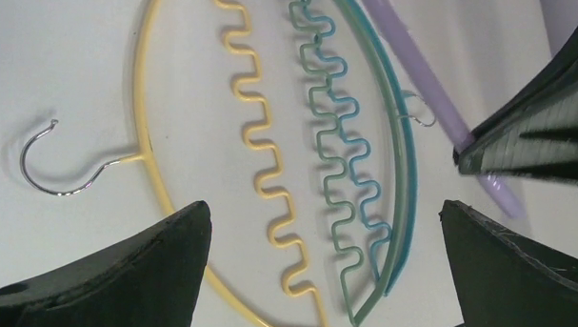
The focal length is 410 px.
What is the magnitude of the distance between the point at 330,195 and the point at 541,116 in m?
0.256

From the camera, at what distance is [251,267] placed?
0.370m

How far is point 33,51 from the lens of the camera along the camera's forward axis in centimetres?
31.6

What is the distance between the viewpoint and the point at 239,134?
1.268ft

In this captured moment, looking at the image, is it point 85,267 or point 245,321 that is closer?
point 85,267

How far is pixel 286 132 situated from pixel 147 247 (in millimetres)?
315

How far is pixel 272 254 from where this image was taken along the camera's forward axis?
38.2cm

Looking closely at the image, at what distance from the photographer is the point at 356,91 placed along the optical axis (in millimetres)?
470

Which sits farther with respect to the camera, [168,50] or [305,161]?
[305,161]

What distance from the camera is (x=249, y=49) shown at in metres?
0.408

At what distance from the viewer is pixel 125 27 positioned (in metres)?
0.352

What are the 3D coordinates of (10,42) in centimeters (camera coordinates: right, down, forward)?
(-19.7, -8.6, 31.0)

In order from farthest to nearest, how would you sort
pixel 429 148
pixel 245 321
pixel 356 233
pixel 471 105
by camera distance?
pixel 471 105 → pixel 429 148 → pixel 356 233 → pixel 245 321

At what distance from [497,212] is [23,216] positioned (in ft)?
1.841

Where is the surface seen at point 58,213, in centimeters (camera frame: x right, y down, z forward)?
(-16.1, 3.5, 30.5)

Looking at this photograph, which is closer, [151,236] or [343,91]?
[151,236]

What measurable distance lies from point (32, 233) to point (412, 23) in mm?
491

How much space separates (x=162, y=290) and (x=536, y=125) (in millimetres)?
185

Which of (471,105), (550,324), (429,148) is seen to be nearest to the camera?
(550,324)

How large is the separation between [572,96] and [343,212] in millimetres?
272

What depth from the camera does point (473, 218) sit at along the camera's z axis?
0.375 feet

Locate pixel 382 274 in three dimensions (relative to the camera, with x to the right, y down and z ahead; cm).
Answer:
(10.2, 12.0, 43.7)

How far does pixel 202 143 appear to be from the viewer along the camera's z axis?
1.206 ft
